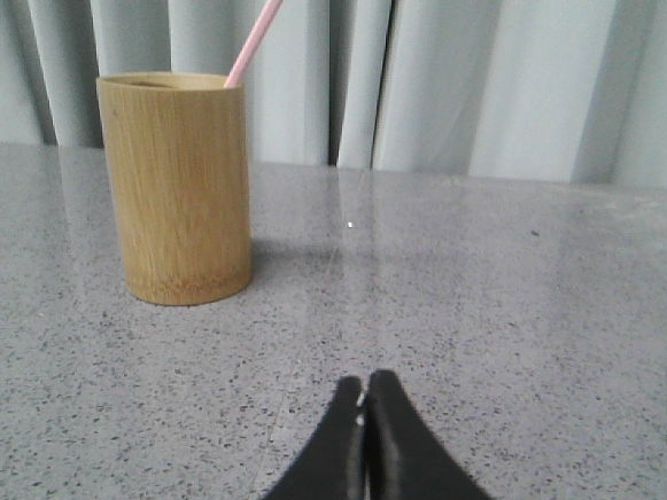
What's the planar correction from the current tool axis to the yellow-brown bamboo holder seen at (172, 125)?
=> Move 10.5 cm left and 3.3 cm up.
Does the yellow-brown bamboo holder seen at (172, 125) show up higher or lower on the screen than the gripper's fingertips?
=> The yellow-brown bamboo holder seen at (172, 125) is higher in the shot.
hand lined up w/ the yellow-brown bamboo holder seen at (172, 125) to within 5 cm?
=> no
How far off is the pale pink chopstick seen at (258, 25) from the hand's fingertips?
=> Distance is 26.3 cm.
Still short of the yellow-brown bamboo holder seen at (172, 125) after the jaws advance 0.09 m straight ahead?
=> yes
